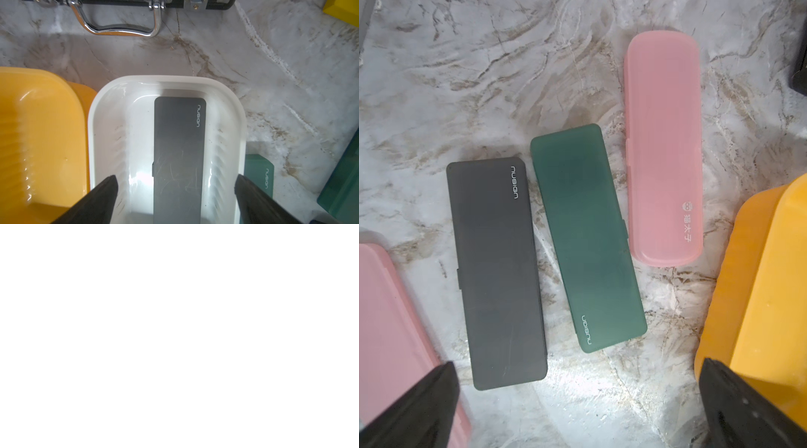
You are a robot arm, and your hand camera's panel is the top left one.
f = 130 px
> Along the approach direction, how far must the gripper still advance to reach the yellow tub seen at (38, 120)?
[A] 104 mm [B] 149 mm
A
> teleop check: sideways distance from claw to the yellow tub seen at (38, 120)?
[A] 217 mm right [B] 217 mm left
B
